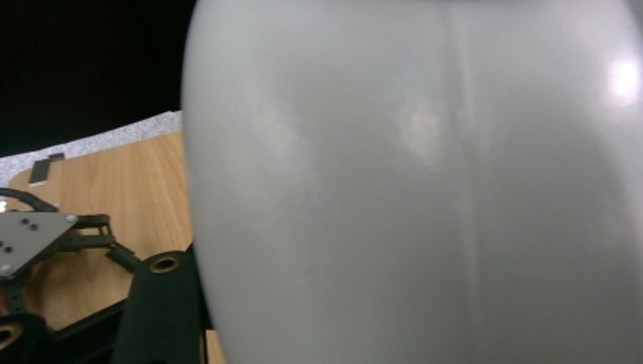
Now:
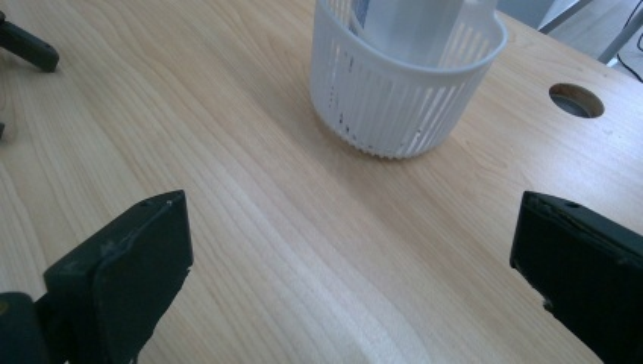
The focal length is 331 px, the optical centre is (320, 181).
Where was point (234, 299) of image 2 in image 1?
out of view
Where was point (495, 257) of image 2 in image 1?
out of view
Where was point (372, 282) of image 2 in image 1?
out of view
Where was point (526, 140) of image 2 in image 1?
out of view
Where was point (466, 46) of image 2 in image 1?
out of view
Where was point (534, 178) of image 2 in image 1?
out of view
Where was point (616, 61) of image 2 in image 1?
out of view
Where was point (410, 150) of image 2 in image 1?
out of view
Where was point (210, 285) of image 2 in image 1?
out of view
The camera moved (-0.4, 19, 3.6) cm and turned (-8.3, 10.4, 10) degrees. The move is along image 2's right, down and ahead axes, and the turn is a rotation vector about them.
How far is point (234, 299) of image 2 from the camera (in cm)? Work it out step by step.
Match in image 1: out of view, so can't triangulate
Estimated depth ≈ 19.1 cm
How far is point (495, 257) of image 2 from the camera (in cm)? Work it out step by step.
Match in image 1: out of view, so can't triangulate
Estimated depth ≈ 21.7 cm
